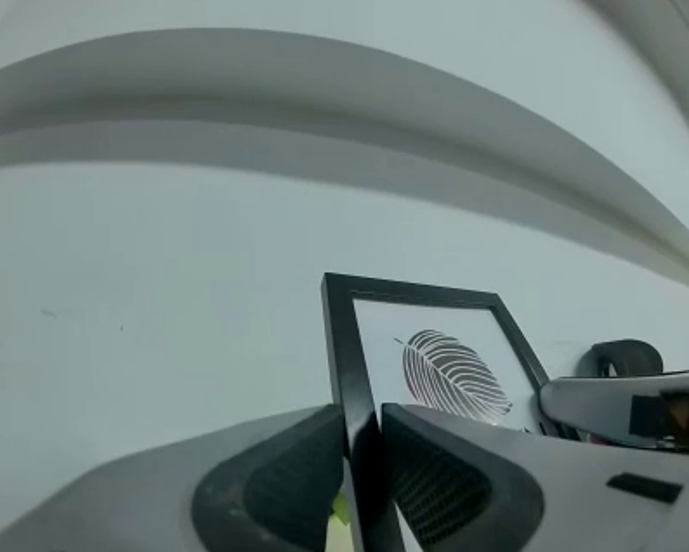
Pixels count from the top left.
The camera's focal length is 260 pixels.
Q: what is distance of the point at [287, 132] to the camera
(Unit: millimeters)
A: approximately 440 mm
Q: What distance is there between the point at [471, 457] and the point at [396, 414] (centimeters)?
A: approximately 3.8 cm
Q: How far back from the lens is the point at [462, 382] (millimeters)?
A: approximately 136 mm
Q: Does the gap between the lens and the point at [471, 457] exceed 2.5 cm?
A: yes
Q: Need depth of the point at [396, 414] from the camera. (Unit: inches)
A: approximately 3.7 in
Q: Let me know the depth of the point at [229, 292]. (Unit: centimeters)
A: approximately 39.6 cm
